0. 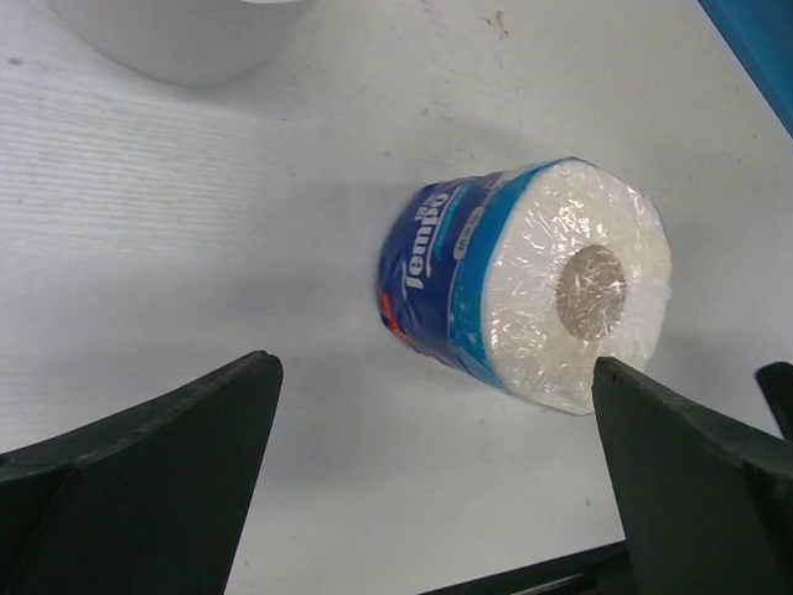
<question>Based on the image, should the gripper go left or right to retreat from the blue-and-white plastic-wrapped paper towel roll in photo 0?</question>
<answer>left</answer>
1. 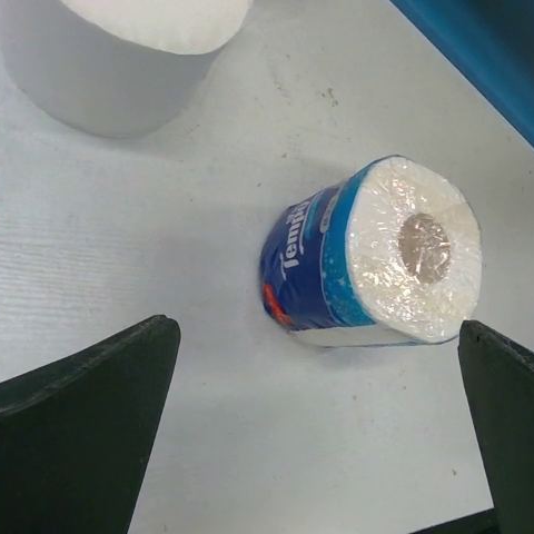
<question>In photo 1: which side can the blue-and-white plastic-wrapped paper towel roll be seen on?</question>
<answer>right</answer>
